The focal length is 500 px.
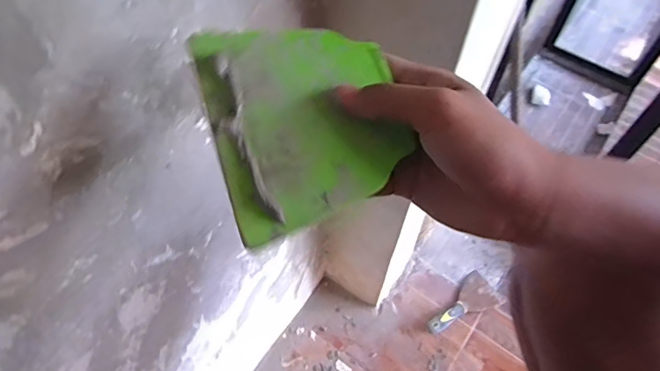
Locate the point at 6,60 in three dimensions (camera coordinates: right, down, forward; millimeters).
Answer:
(-163, -63, 252)

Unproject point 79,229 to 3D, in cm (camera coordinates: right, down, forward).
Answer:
(-18.6, 3.2, 37.0)

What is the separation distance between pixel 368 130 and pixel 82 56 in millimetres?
170

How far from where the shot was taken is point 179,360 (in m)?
0.69

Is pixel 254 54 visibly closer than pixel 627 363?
Yes

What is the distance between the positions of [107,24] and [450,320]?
1041 mm

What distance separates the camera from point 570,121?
147.5 centimetres

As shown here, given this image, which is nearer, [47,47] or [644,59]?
[47,47]

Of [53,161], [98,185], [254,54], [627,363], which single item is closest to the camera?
[254,54]

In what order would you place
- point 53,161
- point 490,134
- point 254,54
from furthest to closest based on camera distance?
1. point 53,161
2. point 254,54
3. point 490,134

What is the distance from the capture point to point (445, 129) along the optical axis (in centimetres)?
25.1

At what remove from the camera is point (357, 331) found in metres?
1.16

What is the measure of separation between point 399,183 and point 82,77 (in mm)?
199

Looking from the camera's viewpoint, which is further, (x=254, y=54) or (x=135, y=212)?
(x=135, y=212)

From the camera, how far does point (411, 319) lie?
1.17 m

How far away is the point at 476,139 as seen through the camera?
0.815 ft

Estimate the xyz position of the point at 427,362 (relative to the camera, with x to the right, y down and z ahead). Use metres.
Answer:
(0.220, 0.401, 1.130)

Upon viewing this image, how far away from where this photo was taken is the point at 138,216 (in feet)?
1.39

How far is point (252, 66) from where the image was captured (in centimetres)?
28.0

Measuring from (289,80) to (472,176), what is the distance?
113 mm

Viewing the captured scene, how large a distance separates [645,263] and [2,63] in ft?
1.22

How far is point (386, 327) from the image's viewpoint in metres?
1.17

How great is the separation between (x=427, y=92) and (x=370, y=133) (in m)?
0.04
